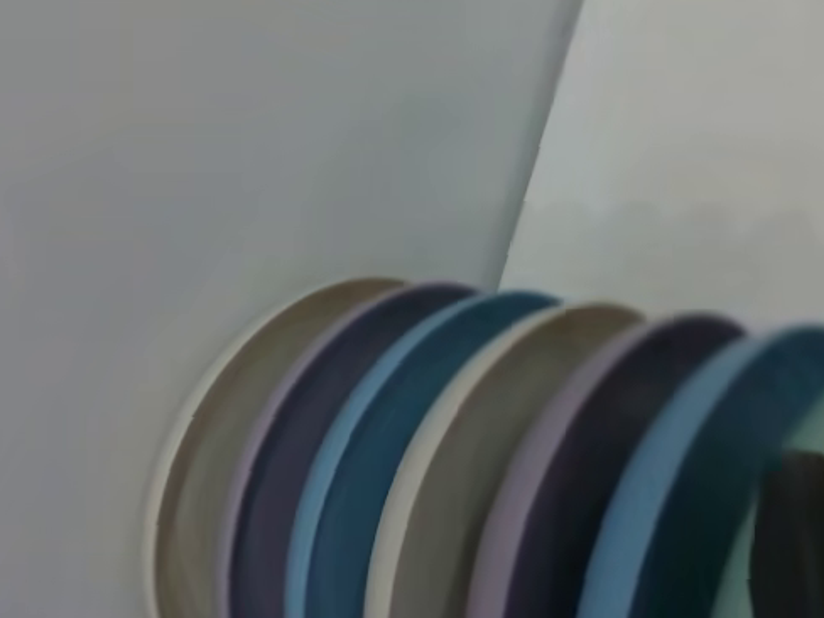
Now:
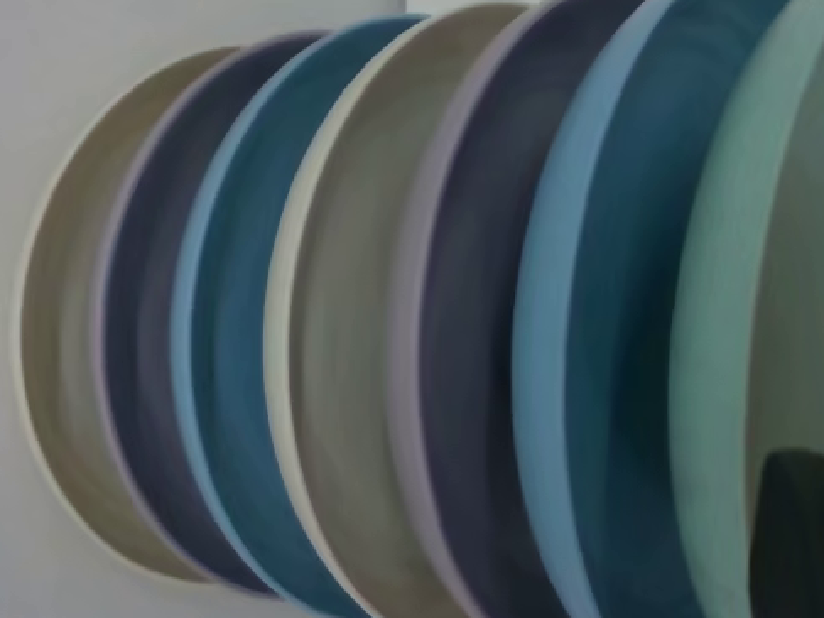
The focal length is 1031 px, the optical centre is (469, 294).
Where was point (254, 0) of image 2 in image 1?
[389, 246]
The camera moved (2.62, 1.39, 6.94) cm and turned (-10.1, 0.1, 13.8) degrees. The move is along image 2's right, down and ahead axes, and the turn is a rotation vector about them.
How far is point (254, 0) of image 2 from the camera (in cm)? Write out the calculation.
Match in image 1: (389, 246)
Lens distortion: small
With the camera's turn undone = (389, 246) rotated by (10.1, -0.1, -13.8) degrees = (354, 84)
Shift in x = 354 − 254 = 100 px
Pixels from centre = 354 − 469 = -115 px
Depth = (focal length × move right − pixels from centre × move ahead) / shift = (1031 × 2.62 − (-115) × 6.94) / 100 = (2701.22 − (-798.1)) / 100 = 3499.32 / 100 = 35.0 cm
